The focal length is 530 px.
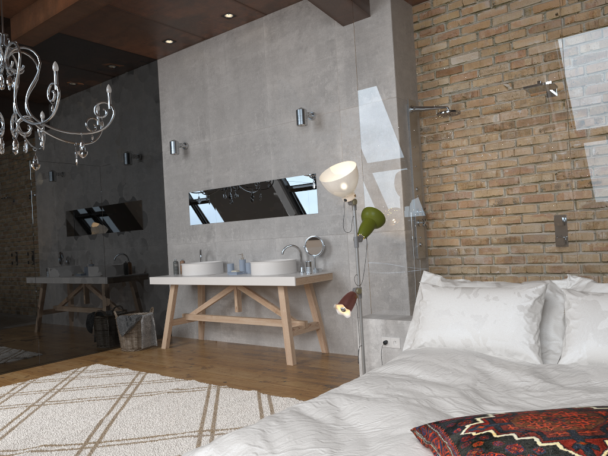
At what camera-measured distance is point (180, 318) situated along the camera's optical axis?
5.71 metres

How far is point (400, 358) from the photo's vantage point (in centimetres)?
292

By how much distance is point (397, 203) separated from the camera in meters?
3.77

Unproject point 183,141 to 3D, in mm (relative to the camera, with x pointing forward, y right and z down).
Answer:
(6155, -1412, -1010)

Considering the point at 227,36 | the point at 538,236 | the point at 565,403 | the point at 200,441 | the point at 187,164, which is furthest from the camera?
the point at 187,164

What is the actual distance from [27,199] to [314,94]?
2.95 meters

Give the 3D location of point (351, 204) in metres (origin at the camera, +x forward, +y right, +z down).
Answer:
(3.53, 0.32, -0.16)

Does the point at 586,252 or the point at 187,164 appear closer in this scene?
the point at 586,252

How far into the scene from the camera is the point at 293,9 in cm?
511

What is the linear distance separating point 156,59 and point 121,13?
4.20ft

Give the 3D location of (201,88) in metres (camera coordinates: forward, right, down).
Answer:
(5.94, -1.16, -1.57)

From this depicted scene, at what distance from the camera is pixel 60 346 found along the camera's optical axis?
527 centimetres

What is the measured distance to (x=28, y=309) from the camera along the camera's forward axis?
5053 mm

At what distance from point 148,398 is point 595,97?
3.47 metres

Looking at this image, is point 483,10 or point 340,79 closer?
point 483,10

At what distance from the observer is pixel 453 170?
351 cm

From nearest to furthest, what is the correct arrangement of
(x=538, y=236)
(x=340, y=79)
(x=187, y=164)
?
(x=538, y=236) → (x=340, y=79) → (x=187, y=164)

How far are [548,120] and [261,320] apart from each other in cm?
309

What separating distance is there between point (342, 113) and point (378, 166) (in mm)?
1122

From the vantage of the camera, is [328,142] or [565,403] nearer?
[565,403]

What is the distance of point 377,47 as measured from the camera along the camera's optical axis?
3840mm

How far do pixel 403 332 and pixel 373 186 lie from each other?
108 centimetres

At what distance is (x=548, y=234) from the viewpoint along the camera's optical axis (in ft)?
10.4
